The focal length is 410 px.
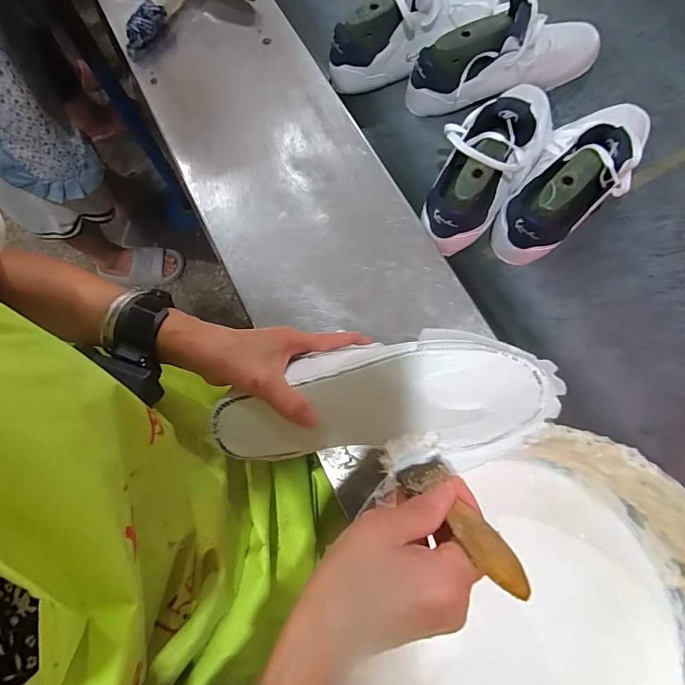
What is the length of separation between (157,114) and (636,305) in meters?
0.68

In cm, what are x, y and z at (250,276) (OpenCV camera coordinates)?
(-11.7, -8.3, 49.3)

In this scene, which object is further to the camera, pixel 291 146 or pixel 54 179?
pixel 54 179

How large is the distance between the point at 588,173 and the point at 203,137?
0.48 metres

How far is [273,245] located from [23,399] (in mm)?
365

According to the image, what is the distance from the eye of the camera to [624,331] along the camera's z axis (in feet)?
1.69

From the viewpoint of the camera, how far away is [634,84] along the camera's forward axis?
0.59 meters

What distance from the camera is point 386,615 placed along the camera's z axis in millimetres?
223

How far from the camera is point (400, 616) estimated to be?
0.23 meters

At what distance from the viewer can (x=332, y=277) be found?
1.620 ft

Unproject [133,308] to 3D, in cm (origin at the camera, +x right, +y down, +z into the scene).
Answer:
(-17.7, -2.9, 32.9)

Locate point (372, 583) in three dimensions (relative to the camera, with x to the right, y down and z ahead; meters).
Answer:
(0.014, 0.126, 0.228)

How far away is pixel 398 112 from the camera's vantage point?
0.58m

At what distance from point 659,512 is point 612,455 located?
62 mm

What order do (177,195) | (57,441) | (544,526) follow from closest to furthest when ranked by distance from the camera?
(57,441), (544,526), (177,195)

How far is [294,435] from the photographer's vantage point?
356 mm

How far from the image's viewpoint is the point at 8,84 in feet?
1.77

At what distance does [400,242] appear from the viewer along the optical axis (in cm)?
49.9

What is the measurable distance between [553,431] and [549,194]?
0.833ft

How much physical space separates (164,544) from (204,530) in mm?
43

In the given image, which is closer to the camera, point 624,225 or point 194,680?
point 194,680

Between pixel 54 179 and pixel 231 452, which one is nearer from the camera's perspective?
pixel 231 452

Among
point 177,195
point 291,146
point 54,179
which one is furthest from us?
point 177,195
